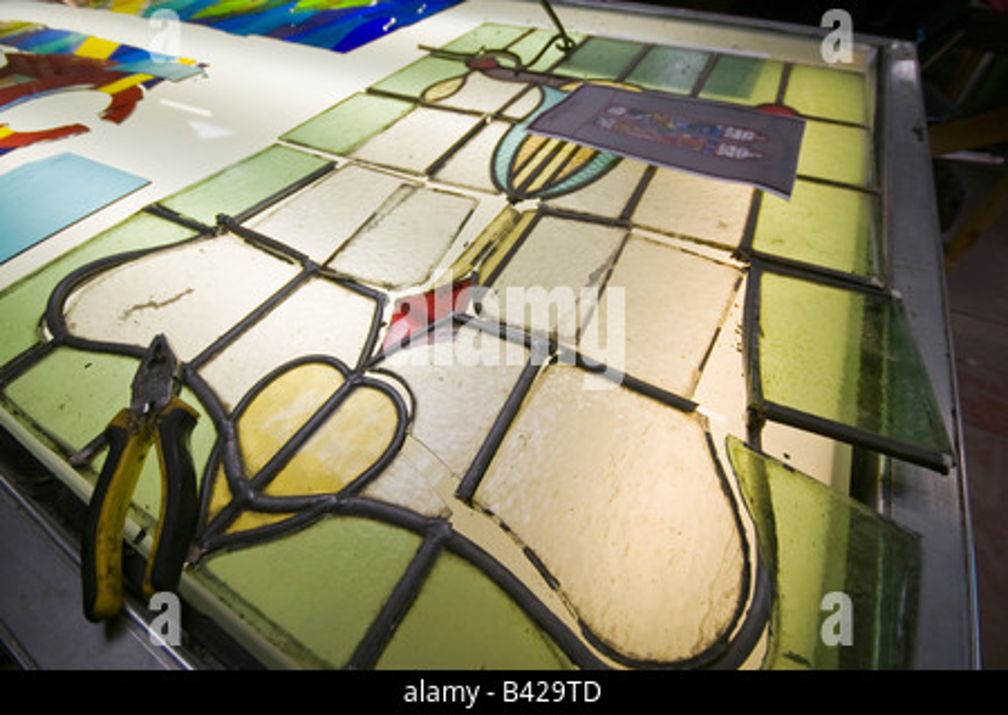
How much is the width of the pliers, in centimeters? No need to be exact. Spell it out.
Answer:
five centimetres
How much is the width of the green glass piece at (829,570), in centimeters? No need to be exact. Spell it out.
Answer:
seven centimetres
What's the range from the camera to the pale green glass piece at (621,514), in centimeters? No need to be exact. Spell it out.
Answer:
thirty-one centimetres
